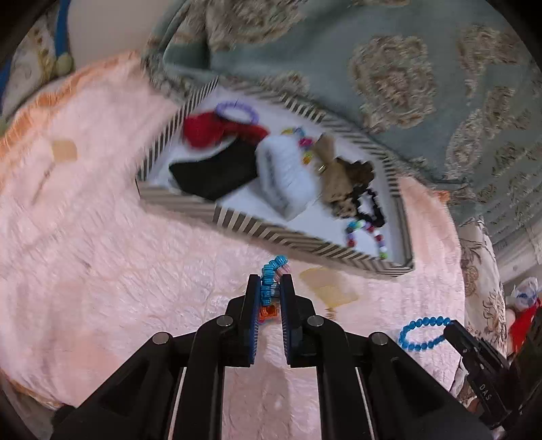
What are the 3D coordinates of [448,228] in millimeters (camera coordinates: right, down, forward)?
(408, 5, 351)

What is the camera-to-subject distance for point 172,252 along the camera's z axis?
0.528 feet

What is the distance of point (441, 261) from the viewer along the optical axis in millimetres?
325

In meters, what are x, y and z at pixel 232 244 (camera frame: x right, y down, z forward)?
(-0.035, 0.016, 0.186)

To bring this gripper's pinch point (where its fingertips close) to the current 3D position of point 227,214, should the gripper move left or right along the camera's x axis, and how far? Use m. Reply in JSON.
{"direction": "left", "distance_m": 0.036}

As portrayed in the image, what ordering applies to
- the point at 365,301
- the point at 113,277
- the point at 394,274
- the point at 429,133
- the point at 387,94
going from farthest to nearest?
the point at 429,133 > the point at 387,94 > the point at 394,274 > the point at 365,301 > the point at 113,277

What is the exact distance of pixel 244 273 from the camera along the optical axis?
0.18 meters

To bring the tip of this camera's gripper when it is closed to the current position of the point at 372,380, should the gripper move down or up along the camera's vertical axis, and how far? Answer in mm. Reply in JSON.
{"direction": "down", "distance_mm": 18}

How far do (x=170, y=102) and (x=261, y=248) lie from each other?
0.874ft

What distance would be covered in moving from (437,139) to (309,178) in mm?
383

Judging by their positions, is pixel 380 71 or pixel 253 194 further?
pixel 380 71

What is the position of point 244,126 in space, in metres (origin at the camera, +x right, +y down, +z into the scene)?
(-0.033, -0.122, 0.229)

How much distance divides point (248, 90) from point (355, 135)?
195 millimetres

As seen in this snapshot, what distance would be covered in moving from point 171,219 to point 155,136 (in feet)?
0.40

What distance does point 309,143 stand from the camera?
29.1 centimetres

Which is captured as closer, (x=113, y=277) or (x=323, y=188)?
(x=113, y=277)

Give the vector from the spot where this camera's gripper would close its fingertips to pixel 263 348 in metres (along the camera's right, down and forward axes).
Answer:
(-0.006, 0.066, 0.021)

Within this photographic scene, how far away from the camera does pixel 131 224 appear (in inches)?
6.09

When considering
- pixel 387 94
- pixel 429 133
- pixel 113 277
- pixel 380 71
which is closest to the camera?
pixel 113 277

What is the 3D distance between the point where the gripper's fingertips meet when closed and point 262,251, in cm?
6.6

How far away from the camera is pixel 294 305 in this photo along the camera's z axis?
0.306ft

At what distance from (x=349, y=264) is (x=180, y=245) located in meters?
0.18

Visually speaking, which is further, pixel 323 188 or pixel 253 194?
pixel 323 188

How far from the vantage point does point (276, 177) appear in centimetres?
19.8

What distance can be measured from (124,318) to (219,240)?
0.357 feet

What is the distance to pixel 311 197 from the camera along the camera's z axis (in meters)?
0.23

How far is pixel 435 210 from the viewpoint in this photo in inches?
13.71
